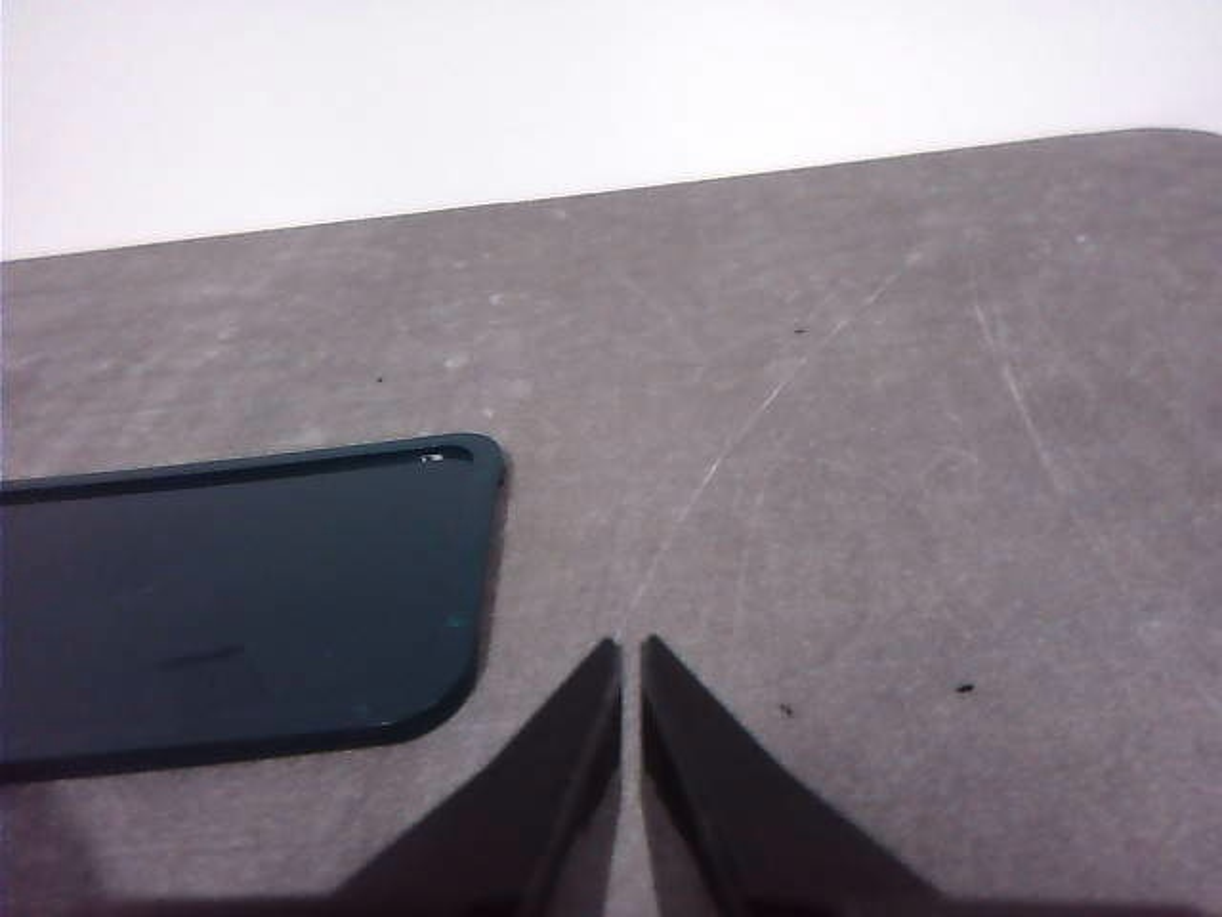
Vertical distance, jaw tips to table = 4.6 inches
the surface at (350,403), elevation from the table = 0.0 inches
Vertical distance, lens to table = 8.2 inches
